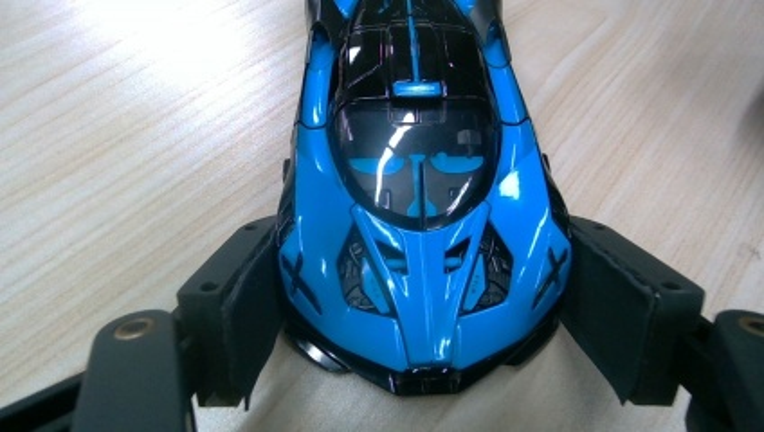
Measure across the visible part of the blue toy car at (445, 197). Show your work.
Physical span ≈ 6.0 cm
Edges: (283, 197), (559, 197)
Span in pixels = 559 - 283 = 276 px
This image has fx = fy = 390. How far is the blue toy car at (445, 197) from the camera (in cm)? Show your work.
Distance = focal length * physical span / span in pixels = 390 * 6.0 / 276 = 8.5 cm
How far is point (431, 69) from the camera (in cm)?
8.9
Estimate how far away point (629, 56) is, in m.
0.15
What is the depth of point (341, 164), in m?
0.09
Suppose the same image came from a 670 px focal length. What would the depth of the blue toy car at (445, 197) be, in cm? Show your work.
Distance = focal length * physical span / span in pixels = 670 * 6.0 / 276 = 14.6 cm
